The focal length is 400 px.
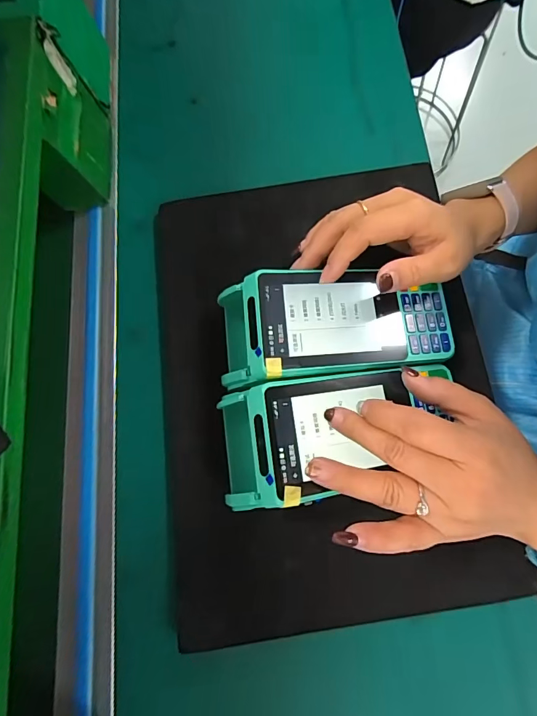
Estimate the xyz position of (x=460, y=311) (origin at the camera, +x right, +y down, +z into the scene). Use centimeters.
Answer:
(16.0, -3.7, 30.5)

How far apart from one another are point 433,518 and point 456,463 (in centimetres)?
3.4

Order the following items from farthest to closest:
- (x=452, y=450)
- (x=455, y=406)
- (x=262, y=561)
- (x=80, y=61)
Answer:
(x=80, y=61) → (x=262, y=561) → (x=455, y=406) → (x=452, y=450)

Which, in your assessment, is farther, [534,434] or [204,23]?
[204,23]

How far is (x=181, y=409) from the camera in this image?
357 mm

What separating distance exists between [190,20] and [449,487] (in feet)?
1.717

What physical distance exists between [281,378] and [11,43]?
30.6 cm

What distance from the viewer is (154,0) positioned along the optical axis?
0.431 metres

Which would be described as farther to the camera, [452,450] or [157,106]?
[157,106]

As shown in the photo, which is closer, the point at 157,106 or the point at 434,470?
the point at 434,470

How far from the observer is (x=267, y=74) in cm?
43.0

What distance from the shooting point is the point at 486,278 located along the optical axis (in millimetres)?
409

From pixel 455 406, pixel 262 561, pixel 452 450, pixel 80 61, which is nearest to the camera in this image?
pixel 452 450

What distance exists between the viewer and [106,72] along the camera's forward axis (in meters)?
0.418

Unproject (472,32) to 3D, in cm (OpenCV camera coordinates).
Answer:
(36.7, -57.8, 62.0)

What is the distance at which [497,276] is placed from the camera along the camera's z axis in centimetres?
41.0

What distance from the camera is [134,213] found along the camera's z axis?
15.27 inches

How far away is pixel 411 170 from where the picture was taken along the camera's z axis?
337mm

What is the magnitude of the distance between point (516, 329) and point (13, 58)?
45.8cm

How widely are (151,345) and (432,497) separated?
0.846 feet

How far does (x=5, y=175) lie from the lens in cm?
28.4

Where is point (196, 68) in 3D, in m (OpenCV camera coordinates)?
(-0.073, -0.313, 0.426)

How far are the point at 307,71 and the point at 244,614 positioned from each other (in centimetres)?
51.9
